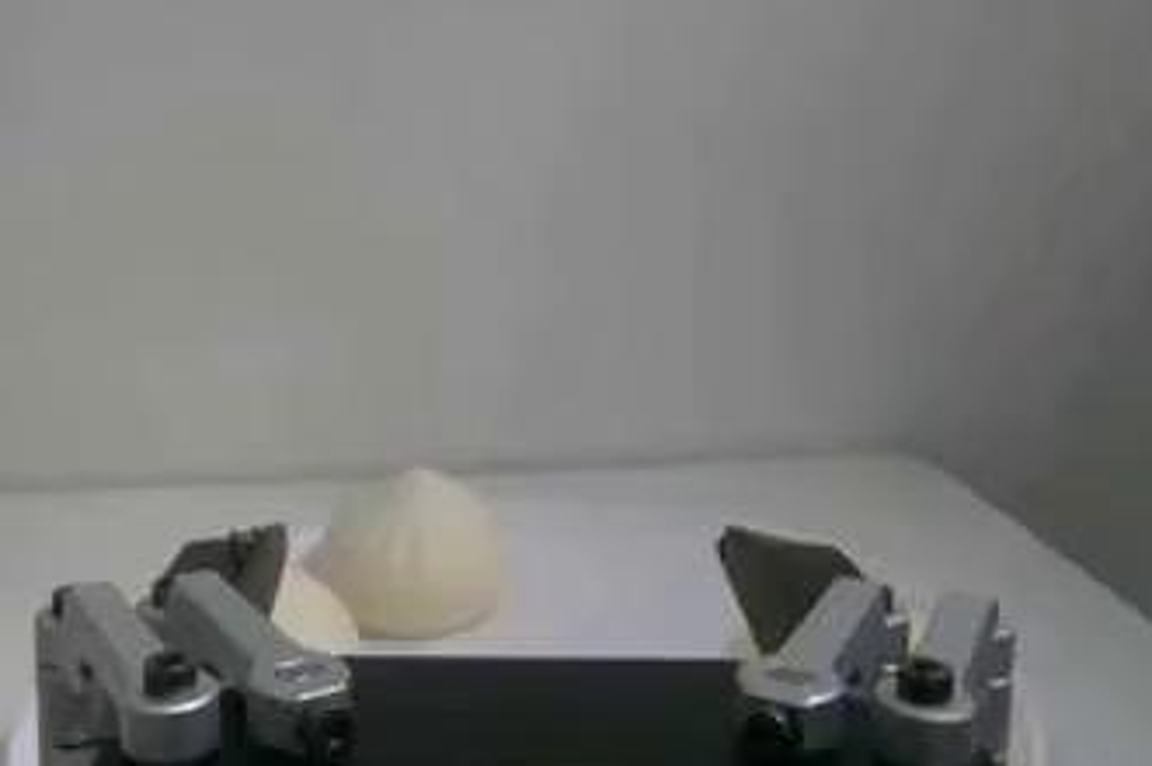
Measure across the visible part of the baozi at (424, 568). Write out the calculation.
True size: about 6.6 cm
Opposite edges: (363, 496), (471, 624)
Size in the image = sqrt((471 - 363)^2 + (624 - 496)^2) = 167 px
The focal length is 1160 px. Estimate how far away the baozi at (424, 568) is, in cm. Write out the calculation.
Depth = focal length * true size / size in the image = 1160 * 6.6 / 167 = 45.8 cm
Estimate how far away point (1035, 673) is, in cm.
41.3
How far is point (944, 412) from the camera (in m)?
0.682
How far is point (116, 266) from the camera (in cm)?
65.2
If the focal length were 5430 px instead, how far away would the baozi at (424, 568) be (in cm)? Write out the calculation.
Depth = focal length * true size / size in the image = 5430 * 6.6 / 167 = 214.6 cm
